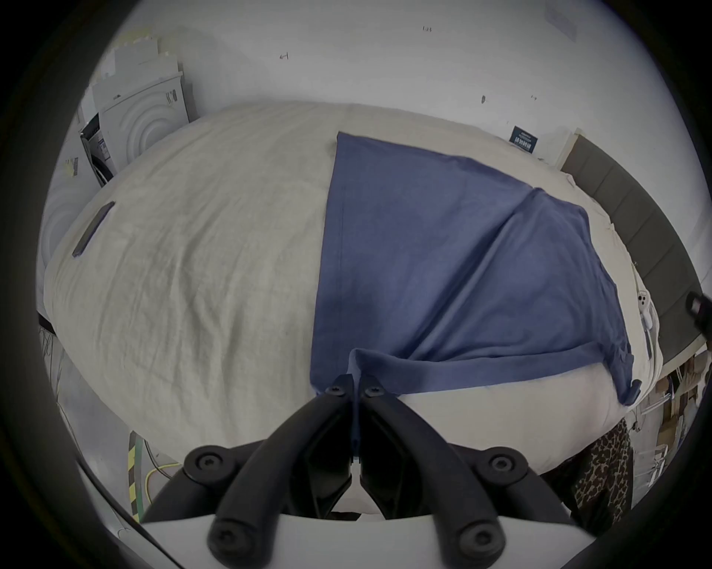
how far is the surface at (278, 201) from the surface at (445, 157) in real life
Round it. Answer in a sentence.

The surface at (445, 157) and the surface at (278, 201) are 14 inches apart.

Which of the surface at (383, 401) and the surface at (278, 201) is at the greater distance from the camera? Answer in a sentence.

Between the surface at (278, 201) and the surface at (383, 401), the one that lies farther from the camera is the surface at (278, 201).

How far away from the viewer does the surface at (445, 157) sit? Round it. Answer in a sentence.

From the lens, the surface at (445, 157) is about 14 inches away.

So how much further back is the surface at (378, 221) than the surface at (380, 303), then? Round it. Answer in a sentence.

Measured from the camera, the surface at (378, 221) sits behind the surface at (380, 303) by 2 inches.

